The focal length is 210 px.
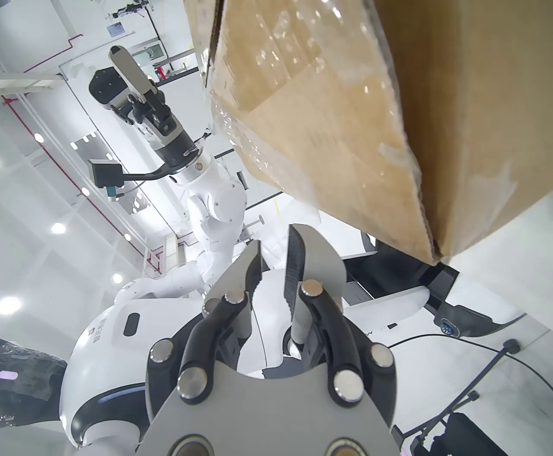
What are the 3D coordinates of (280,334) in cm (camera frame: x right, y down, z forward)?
(1.5, 22.1, 46.2)

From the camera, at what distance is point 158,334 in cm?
43.4

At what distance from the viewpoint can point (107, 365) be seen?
379 mm

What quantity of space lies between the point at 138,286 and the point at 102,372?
30.5 cm

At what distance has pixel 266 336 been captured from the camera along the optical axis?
0.463 m

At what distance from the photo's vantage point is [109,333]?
40.6 cm

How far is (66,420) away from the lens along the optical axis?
14.04 inches

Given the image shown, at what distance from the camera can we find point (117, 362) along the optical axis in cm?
38.2

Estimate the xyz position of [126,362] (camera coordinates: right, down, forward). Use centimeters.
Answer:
(-27.2, 23.7, 38.3)

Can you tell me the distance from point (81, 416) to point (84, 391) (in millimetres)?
40

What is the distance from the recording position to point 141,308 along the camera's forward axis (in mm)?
472

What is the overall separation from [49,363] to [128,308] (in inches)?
9.27

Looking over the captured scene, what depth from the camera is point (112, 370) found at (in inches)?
14.75

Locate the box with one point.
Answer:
(328,108)
